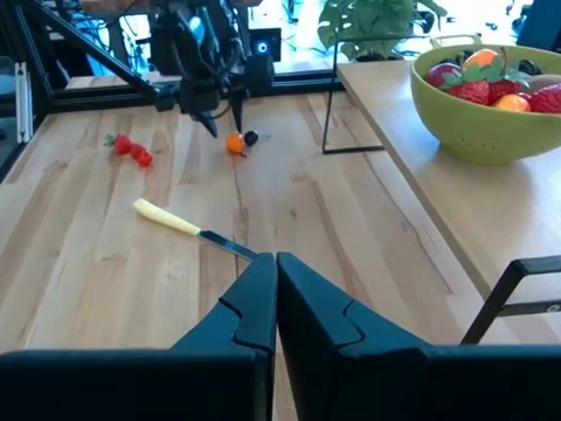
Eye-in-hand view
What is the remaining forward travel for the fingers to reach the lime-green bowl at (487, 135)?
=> Something like 19.8 centimeters.
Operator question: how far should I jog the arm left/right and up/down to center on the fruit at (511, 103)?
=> Translate 18.7 centimeters right and 3.1 centimeters up.
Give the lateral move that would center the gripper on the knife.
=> Roughly 13.1 centimeters left for the knife.
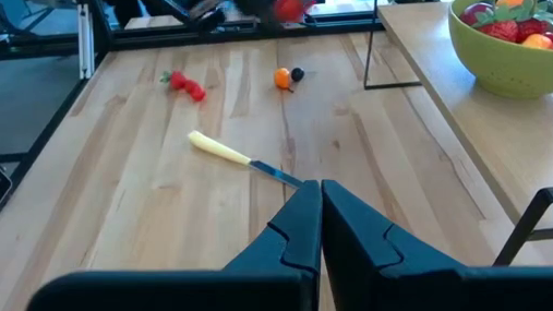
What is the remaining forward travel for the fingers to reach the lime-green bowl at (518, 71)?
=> Something like 19.8 centimeters.
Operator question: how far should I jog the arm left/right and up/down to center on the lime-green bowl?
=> Translate 17.7 centimeters right and 0.6 centimeters up.
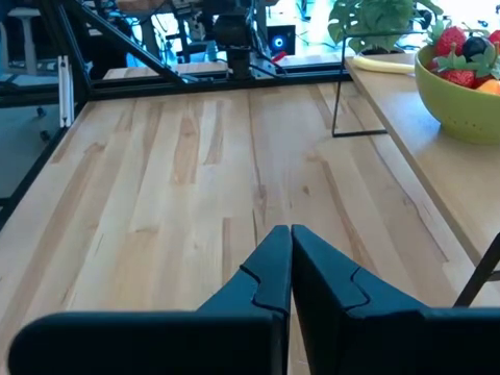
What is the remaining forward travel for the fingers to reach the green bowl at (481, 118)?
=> Something like 19.6 centimeters.
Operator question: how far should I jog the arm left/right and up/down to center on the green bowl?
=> Translate 17.7 centimeters right and 0.9 centimeters up.
